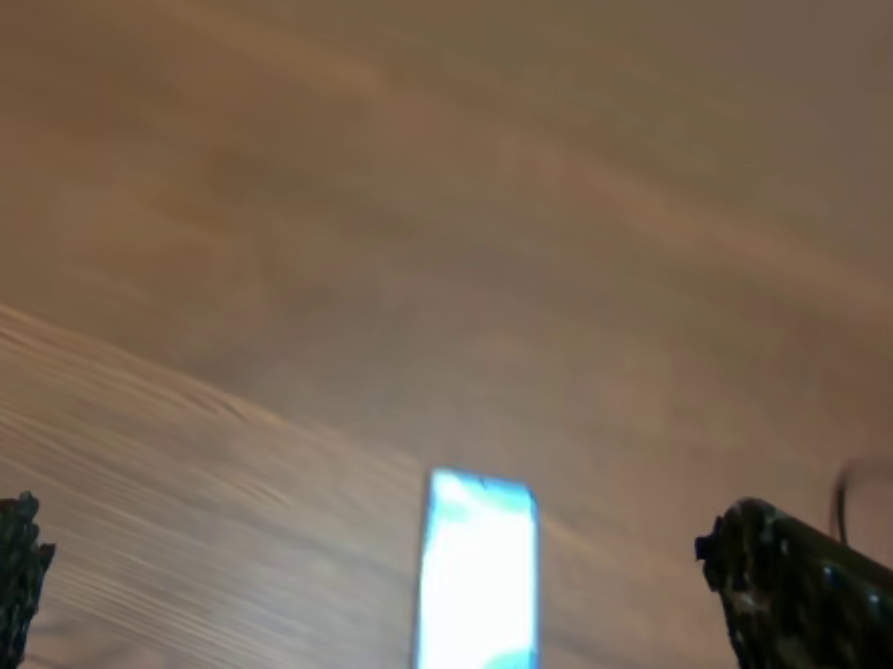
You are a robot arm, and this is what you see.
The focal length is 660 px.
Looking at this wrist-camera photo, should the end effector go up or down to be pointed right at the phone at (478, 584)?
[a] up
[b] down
[b]
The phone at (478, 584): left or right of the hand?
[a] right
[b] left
[a]
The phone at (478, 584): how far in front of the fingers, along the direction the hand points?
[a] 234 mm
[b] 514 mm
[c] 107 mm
[a]
